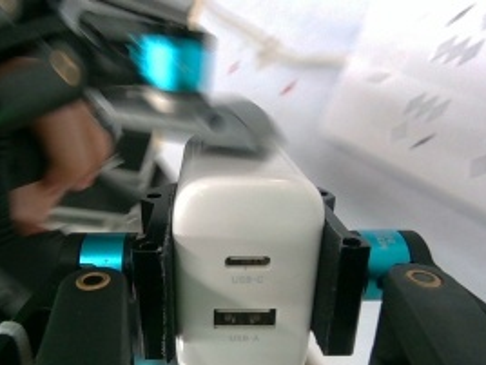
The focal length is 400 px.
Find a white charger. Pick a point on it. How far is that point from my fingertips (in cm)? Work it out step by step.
Where the fingertips would meet: pixel (226, 240), depth ≈ 11.2 cm
White charger: pixel (247, 213), depth ≈ 8.0 cm
Ahead = object depth − fingertip depth = 8.0 − 11.2 = -3.2 cm
Right of the fingertips ≈ 0.2 cm
Down from the fingertips ≈ -0.7 cm
Total distance = √(ahead² + right² + down²) = √((-3.2)² + 0.2² + (-0.7)²) = 3.3 cm
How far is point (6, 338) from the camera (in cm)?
6.6
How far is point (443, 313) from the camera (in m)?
0.063
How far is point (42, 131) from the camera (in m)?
0.148
